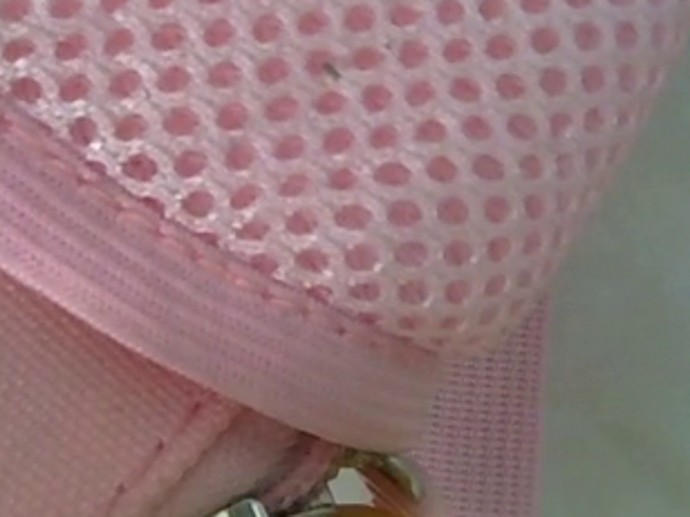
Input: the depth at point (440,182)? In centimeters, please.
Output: 6.2 cm.
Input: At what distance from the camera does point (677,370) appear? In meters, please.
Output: 0.134 m.
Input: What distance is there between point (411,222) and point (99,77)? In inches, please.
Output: 0.9 in.
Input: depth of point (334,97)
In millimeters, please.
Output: 61 mm.
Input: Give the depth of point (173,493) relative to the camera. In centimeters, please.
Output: 6.5 cm.
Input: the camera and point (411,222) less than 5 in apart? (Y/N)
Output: Y.
